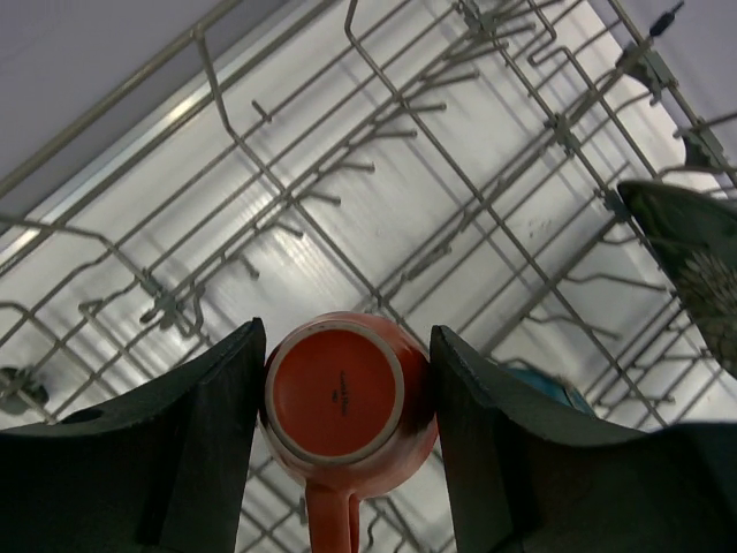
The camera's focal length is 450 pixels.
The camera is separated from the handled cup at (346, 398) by 0.118 meters.
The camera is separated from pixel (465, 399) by 0.096 meters.
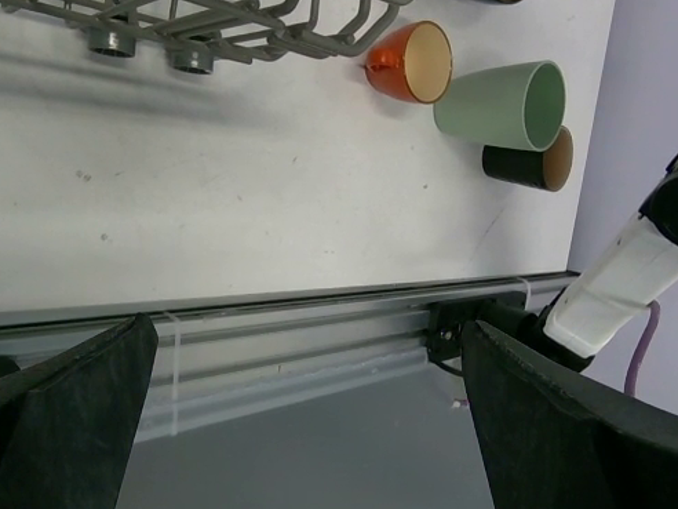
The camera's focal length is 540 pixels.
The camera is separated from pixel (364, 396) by 0.553 meters.
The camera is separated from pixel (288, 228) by 0.449 meters.
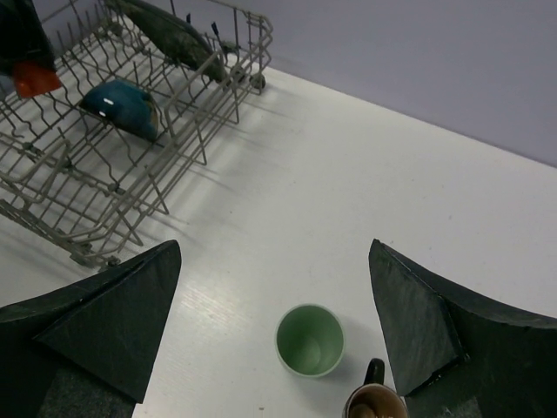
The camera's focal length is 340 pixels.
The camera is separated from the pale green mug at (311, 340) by 0.467 meters.
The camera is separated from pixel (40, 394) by 0.069 meters.
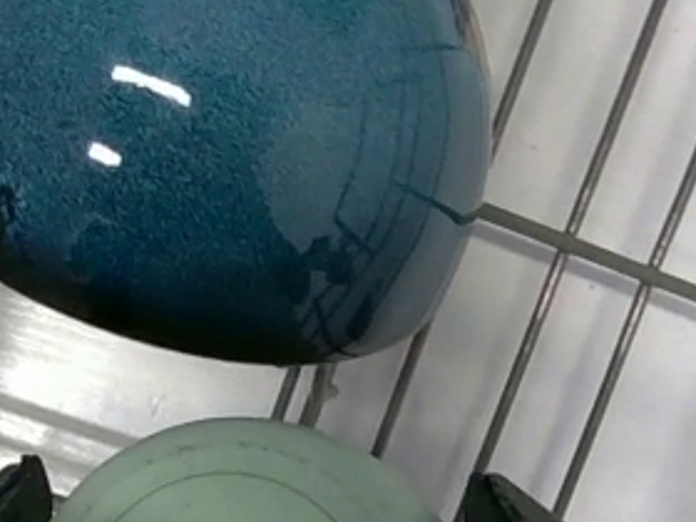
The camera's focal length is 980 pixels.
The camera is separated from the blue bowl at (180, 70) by 0.144 meters.
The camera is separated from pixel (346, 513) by 0.120 meters.
